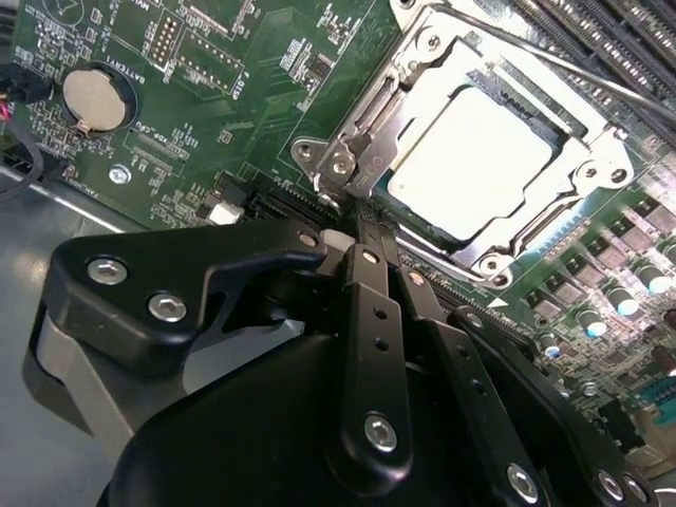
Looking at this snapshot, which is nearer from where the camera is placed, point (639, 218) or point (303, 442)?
point (303, 442)

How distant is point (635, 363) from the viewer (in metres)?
0.191

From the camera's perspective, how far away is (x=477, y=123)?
12.8 cm

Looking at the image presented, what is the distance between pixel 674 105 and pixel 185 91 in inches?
6.16

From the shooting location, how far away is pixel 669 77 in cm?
12.5

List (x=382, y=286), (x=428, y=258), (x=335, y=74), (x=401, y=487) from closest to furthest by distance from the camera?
1. (x=401, y=487)
2. (x=382, y=286)
3. (x=335, y=74)
4. (x=428, y=258)

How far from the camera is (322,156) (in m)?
0.142

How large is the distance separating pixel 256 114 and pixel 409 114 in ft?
0.166

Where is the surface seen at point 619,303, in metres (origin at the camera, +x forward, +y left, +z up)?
(0.164, -0.112, -0.021)

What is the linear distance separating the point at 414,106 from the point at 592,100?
0.057m

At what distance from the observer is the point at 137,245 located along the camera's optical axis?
8.1 cm

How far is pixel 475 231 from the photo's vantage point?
152mm

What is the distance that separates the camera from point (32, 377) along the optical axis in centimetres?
7.9

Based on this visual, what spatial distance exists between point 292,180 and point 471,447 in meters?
0.109

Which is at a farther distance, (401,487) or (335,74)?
(335,74)

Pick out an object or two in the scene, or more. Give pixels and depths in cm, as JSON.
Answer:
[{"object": "green motherboard", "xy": [212, 95], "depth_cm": 13.7}]

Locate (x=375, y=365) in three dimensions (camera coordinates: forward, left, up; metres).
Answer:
(0.076, -0.007, -0.021)

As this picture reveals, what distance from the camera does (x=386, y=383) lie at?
7.3cm
